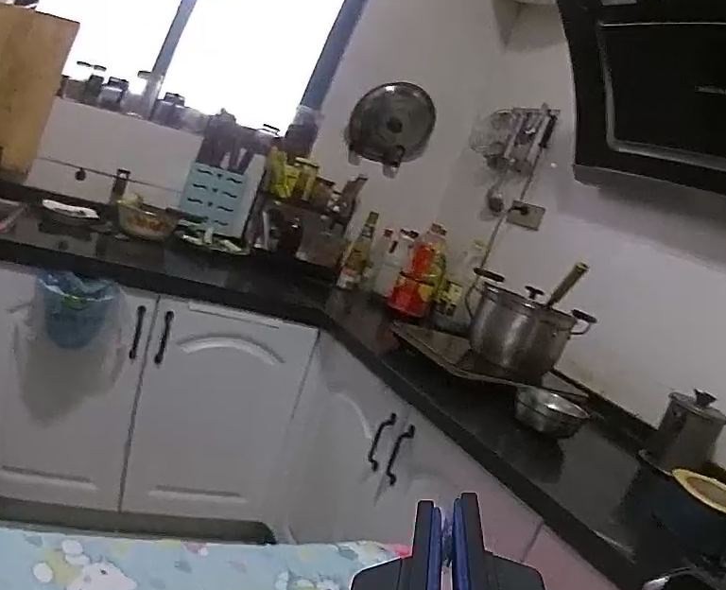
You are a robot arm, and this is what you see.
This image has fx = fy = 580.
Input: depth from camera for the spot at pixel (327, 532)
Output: about 1.23 m
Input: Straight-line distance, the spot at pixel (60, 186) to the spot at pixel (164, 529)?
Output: about 1.03 m
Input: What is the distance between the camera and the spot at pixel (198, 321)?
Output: about 1.31 m
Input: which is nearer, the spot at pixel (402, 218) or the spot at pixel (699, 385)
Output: the spot at pixel (699, 385)
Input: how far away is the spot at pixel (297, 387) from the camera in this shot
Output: about 1.45 m
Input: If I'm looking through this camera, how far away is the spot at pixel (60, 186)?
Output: about 1.57 m
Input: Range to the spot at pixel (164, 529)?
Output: about 1.40 m
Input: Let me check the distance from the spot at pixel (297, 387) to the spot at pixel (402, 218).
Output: about 0.82 m
